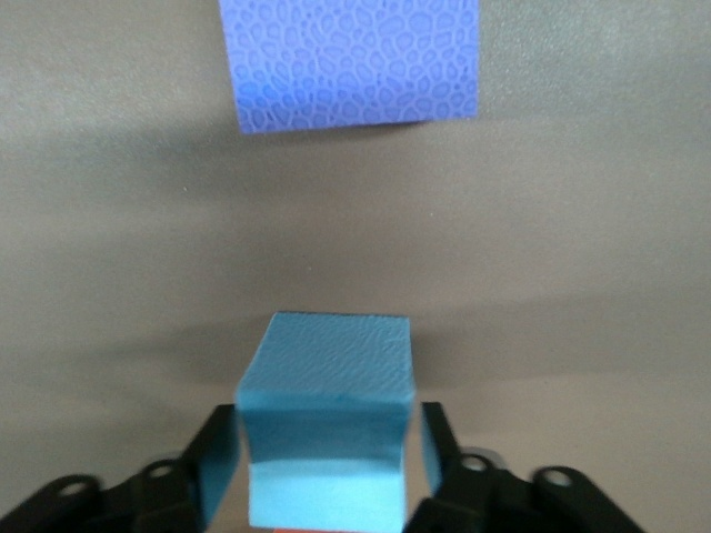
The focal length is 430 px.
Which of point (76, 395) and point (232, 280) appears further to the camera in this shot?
point (76, 395)

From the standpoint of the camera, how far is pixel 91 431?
0.713 ft

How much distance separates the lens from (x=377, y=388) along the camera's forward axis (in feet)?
0.459

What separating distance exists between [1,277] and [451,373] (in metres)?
0.205

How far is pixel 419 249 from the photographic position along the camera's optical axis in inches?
6.80

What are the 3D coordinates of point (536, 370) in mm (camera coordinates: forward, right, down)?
(189, 79, 45)

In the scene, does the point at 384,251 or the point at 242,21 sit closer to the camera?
the point at 242,21

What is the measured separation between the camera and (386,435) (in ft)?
0.448

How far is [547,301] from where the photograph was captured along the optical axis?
0.582 ft

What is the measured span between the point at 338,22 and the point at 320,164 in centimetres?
7.2

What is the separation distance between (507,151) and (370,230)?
0.193ft

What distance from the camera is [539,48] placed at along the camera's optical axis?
14.5 centimetres

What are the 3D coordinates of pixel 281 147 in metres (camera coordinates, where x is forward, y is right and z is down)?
(0.162, -0.029, -0.046)

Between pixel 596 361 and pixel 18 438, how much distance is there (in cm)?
28.7

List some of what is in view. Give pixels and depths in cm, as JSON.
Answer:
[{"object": "purple block", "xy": [350, 61], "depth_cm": 9.6}, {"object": "blue block", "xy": [323, 429], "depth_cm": 13.7}]

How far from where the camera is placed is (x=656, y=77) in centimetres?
14.6

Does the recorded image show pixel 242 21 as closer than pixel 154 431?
Yes

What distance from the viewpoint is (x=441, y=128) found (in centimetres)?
15.6
